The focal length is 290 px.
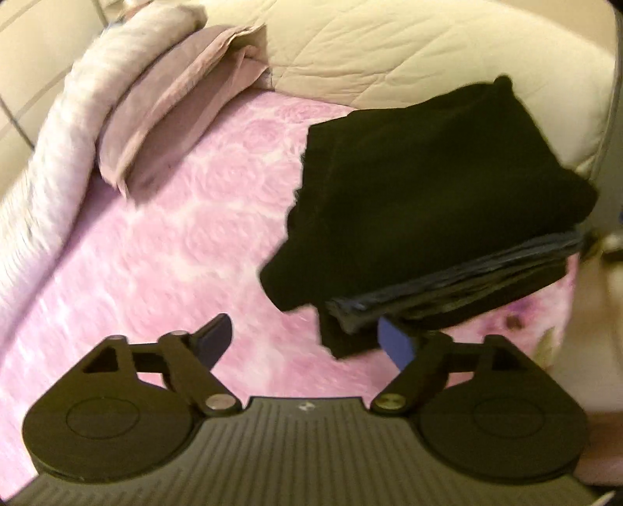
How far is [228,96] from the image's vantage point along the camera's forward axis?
59.3 cm

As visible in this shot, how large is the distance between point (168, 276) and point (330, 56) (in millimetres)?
483

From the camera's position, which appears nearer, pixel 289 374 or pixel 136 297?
pixel 289 374

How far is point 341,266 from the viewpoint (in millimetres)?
211

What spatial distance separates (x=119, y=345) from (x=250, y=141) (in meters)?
0.523

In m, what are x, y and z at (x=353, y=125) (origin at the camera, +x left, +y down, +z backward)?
(-0.046, -0.131, -0.282)

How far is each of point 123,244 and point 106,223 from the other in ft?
0.312

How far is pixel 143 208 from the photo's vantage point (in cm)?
50.7

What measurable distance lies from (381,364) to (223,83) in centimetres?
64.5

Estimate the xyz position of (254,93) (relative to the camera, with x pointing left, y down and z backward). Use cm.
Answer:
(13.3, -38.1, -62.4)

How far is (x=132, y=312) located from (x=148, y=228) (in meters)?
0.161

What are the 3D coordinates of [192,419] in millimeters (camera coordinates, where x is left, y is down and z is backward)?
(26, 37, -53)

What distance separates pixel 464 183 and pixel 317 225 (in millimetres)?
130

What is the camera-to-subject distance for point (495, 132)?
25.9 centimetres

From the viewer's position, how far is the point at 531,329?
0.279 meters

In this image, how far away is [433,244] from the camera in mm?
208

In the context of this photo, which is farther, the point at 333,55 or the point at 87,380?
the point at 333,55

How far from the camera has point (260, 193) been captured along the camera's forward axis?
1.539 feet

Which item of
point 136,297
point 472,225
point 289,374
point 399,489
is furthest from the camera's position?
point 136,297

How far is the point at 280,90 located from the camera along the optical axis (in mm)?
587

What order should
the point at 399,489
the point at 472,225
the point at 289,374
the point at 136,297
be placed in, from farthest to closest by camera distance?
1. the point at 136,297
2. the point at 289,374
3. the point at 472,225
4. the point at 399,489

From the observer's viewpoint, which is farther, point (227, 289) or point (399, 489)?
point (227, 289)

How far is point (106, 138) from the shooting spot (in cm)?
42.9
